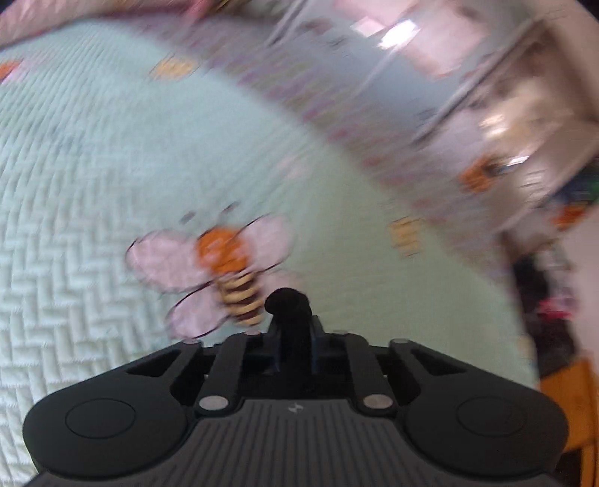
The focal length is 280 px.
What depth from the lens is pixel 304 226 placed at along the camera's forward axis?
1.213 feet

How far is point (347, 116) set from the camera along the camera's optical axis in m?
0.76

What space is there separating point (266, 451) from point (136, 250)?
0.23 metres

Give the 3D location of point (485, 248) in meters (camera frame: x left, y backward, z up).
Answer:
(-0.690, -0.839, 0.023)

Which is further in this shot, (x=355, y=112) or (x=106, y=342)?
(x=355, y=112)

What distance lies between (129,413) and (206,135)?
394mm

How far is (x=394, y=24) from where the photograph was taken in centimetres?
133.1

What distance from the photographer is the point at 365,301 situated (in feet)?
1.17

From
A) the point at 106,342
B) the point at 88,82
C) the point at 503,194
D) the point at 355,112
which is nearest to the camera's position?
the point at 106,342

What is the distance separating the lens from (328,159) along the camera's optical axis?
51.7 cm

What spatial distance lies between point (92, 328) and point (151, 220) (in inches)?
4.93

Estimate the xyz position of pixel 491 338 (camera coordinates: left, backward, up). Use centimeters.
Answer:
(-45.7, -51.0, -19.4)

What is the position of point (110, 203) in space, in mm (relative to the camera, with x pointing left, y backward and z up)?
(188, -236, 52)

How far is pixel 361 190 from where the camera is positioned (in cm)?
51.6

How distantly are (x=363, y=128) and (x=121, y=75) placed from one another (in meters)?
0.67

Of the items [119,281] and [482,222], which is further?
[482,222]

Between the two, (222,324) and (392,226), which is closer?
(222,324)

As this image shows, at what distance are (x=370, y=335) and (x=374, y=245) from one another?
0.535 ft

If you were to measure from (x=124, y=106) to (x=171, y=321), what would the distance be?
0.33 metres

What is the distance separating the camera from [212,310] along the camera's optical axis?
24.3 cm

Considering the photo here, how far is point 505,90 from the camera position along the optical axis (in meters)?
1.61

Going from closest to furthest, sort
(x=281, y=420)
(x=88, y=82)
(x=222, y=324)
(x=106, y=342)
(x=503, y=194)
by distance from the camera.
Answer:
(x=281, y=420), (x=106, y=342), (x=222, y=324), (x=88, y=82), (x=503, y=194)

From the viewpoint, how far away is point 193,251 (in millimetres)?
264
